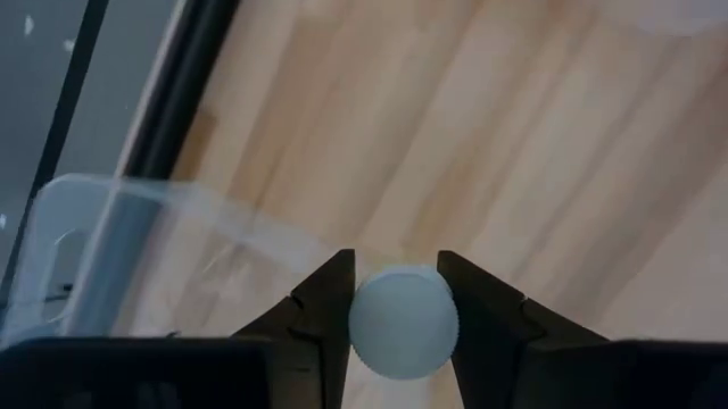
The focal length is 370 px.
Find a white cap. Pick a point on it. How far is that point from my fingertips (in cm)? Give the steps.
Where the fingertips would meet: at (400, 272), depth: about 11.0 cm
White cap: at (403, 312), depth: about 7.6 cm
Ahead = object depth - fingertip depth = 7.6 - 11.0 = -3.4 cm
Right of the fingertips: about -0.2 cm
Down from the fingertips: about 0.3 cm
Total distance = sqrt(ahead^2 + right^2 + down^2) = sqrt((-3.4)^2 + (-0.2)^2 + 0.3^2) = 3.4 cm
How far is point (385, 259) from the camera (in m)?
0.21
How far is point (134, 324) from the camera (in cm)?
25.4
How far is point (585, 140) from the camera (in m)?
0.18
